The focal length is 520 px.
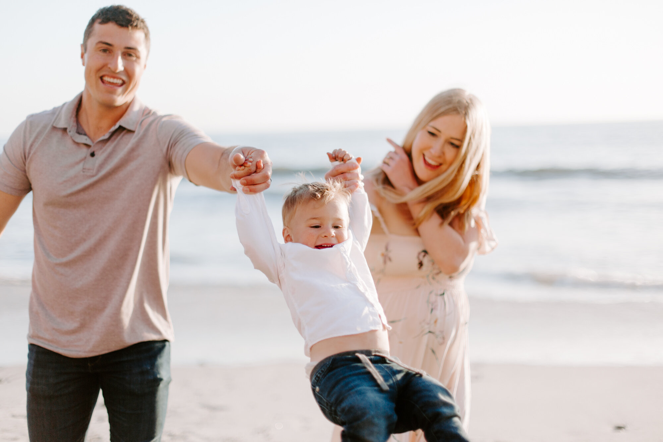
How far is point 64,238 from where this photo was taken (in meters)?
2.15

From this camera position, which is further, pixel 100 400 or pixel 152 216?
pixel 100 400

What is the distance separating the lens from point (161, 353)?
2.26 meters

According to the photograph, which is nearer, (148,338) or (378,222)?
(148,338)

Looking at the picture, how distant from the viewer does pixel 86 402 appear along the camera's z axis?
2.23 meters

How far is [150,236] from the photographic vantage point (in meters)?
2.23

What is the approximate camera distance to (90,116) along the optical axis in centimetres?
229

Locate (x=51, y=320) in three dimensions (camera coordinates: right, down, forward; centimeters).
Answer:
(-117, 42, 218)

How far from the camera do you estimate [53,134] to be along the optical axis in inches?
88.4

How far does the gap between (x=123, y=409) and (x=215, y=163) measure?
1.10 meters

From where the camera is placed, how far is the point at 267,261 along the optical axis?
1785 millimetres

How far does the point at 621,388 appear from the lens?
433cm

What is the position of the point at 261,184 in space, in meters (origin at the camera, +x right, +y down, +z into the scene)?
(-0.24, -0.13, 1.78)

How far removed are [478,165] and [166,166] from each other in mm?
1590

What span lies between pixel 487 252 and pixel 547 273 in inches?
216

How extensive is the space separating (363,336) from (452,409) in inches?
14.2

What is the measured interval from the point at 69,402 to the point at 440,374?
1.68 meters

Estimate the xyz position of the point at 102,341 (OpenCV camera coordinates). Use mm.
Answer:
(-932, 489, 2125)

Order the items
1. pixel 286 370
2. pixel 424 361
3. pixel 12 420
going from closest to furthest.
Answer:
pixel 424 361
pixel 12 420
pixel 286 370

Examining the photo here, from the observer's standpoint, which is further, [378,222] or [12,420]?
[12,420]

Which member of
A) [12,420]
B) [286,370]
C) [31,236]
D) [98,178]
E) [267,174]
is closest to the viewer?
[267,174]

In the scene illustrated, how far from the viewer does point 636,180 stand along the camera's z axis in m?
15.6

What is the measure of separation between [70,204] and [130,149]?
0.33 metres
